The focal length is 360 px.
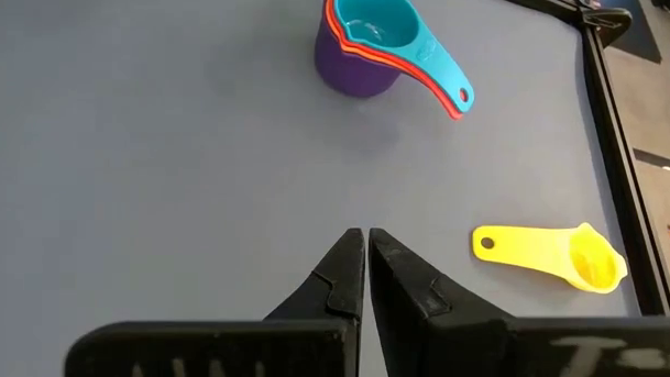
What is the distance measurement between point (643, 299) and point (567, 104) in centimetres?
21.0

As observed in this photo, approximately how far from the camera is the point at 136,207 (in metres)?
0.229

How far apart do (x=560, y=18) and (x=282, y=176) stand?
439 millimetres

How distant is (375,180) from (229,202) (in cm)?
11.3

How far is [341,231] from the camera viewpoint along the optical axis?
262mm

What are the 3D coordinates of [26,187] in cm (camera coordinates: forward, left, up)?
(21.6, 18.5, 0.1)

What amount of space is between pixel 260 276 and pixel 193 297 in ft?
0.136

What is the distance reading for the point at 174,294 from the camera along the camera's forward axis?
21.6cm

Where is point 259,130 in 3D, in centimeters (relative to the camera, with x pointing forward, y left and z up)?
(27.6, 5.8, 4.5)

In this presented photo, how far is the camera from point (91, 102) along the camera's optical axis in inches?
9.72

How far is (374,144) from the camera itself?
0.989 ft

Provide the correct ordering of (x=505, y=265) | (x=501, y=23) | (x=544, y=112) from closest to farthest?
(x=505, y=265) < (x=544, y=112) < (x=501, y=23)

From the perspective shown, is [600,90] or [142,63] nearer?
[142,63]

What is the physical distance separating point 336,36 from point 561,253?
246 millimetres

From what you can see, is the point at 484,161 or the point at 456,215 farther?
the point at 484,161

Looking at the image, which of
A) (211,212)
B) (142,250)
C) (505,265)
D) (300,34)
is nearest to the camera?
(142,250)

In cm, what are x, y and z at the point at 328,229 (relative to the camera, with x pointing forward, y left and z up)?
(26.0, 0.5, -2.9)

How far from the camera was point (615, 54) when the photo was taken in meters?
2.078

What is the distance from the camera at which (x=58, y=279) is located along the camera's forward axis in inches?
7.97

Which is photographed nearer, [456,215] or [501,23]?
[456,215]

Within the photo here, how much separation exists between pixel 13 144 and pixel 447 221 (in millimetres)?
303

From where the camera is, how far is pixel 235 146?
265 millimetres

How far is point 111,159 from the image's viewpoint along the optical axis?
23.6 centimetres
